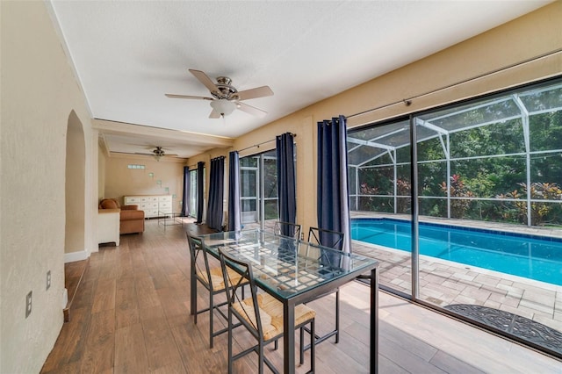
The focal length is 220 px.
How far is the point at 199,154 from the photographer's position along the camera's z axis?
26.4ft

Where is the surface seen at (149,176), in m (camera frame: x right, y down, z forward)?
(-5.49, -0.42, 9.09)

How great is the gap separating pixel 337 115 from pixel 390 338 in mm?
2658

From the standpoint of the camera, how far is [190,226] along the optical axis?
723cm

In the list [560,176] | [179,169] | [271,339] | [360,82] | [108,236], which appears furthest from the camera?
[179,169]

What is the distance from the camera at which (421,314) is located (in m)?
2.18

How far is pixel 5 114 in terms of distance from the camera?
1.08 meters

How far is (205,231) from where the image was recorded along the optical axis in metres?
6.39

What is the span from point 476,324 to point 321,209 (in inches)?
74.6

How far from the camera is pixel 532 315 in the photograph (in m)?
2.09

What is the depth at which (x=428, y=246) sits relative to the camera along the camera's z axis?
4562mm

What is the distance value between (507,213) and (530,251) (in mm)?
1495

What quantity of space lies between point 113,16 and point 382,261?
435cm

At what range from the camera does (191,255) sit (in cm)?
225

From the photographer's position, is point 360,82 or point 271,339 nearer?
point 271,339

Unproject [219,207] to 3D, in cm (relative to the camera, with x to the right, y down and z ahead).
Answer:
(-183, 61, 642)

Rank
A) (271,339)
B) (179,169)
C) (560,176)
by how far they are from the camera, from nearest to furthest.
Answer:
(271,339) < (560,176) < (179,169)

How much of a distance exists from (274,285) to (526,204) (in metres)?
3.23

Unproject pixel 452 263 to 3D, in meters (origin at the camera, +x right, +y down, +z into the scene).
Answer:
(2.71, 1.21, 3.43)

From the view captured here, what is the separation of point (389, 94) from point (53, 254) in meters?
3.65

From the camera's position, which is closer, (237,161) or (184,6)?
(184,6)

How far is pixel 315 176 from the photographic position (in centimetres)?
344

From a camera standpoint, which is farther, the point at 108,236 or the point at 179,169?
the point at 179,169
